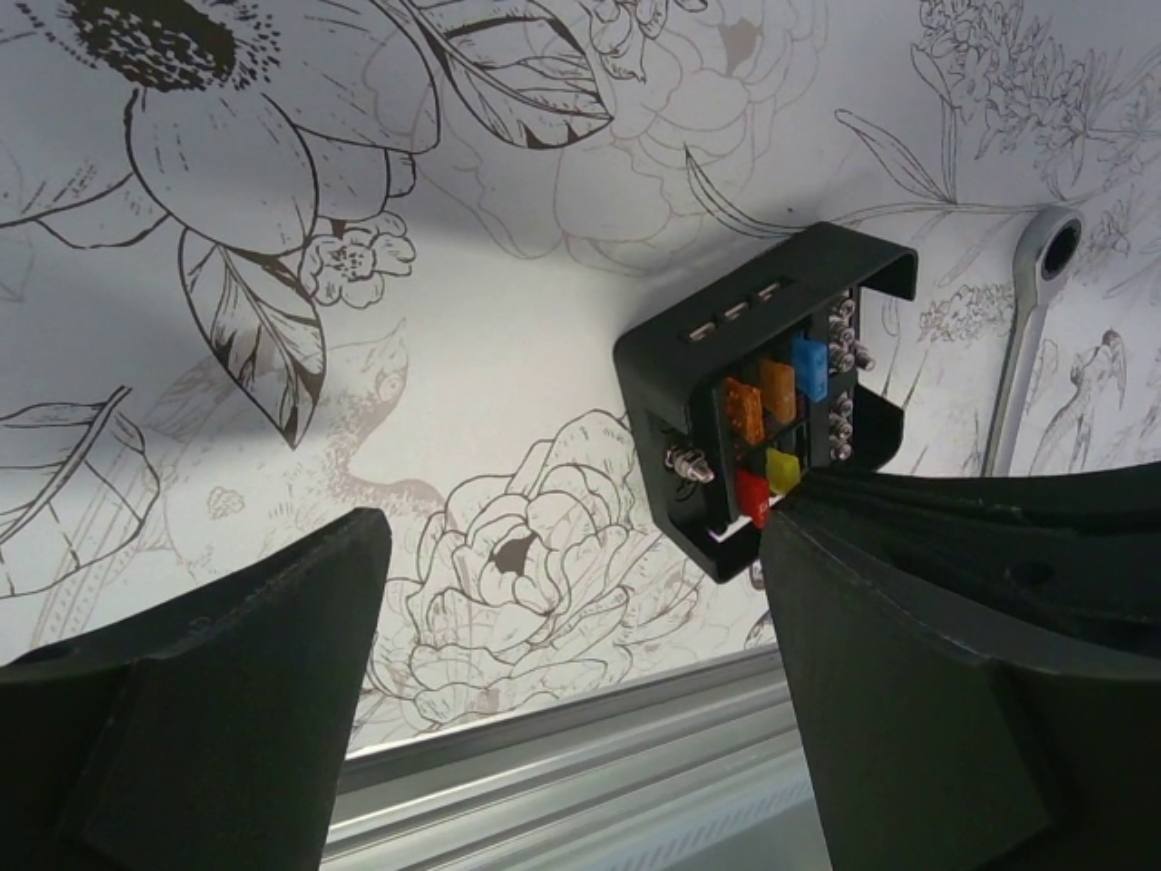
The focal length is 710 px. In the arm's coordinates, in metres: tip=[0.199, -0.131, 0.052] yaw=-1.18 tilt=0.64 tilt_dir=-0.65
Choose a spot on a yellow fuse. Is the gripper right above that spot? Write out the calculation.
Yellow fuse: at (775, 372)
Going straight down, the gripper lands at: (455, 421)
Offset right in the picture ≈ 0.087 m
Offset up in the picture ≈ 0.002 m
Picture right, in the arm's axes = (cos(yaw), sin(yaw)) = (cos(-1.18), sin(-1.18)) = (0.381, -0.925)
Picture up, in the arm's axes = (-sin(yaw), cos(yaw)) = (0.925, 0.381)
Move = offset right × picture right + offset up × picture up = 0.087 × (0.381, -0.925) + 0.002 × (0.925, 0.381) = (0.035, -0.080) m
Goal = tip + move = (0.199, -0.131) + (0.035, -0.080) = (0.234, -0.211) m
Length of the move = √(0.035² + (-0.080)²) = 0.087 m
Lined up (within 0.02 m)? 0.087 ≥ 0.02, so no
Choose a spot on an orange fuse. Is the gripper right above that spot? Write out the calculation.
Orange fuse: at (744, 400)
Going straight down, the gripper lands at: (455, 421)
Offset right in the picture ≈ 0.076 m
Offset up in the picture ≈ -0.003 m
Picture right, in the arm's axes = (cos(yaw), sin(yaw)) = (cos(-1.18), sin(-1.18)) = (0.381, -0.925)
Picture up, in the arm's axes = (-sin(yaw), cos(yaw)) = (0.925, 0.381)
Move = offset right × picture right + offset up × picture up = 0.076 × (0.381, -0.925) + (-0.003) × (0.925, 0.381) = (0.026, -0.071) m
Goal = tip + move = (0.199, -0.131) + (0.026, -0.071) = (0.225, -0.202) m
Length of the move = √(0.026² + (-0.071)²) = 0.076 m
Lined up (within 0.02 m)? 0.076 ≥ 0.02, so no
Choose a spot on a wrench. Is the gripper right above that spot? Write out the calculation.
Wrench: at (1042, 262)
Going straight down, the gripper lands at: (455, 421)
Offset right in the picture ≈ 0.261 m
Offset up in the picture ≈ -0.002 m
Picture right, in the arm's axes = (cos(yaw), sin(yaw)) = (cos(-1.18), sin(-1.18)) = (0.381, -0.925)
Picture up, in the arm's axes = (-sin(yaw), cos(yaw)) = (0.925, 0.381)
Move = offset right × picture right + offset up × picture up = 0.261 × (0.381, -0.925) + (-0.002) × (0.925, 0.381) = (0.098, -0.242) m
Goal = tip + move = (0.199, -0.131) + (0.098, -0.242) = (0.297, -0.373) m
Length of the move = √(0.098² + (-0.242)²) = 0.261 m
Lined up (within 0.02 m)? 0.261 ≥ 0.02, so no
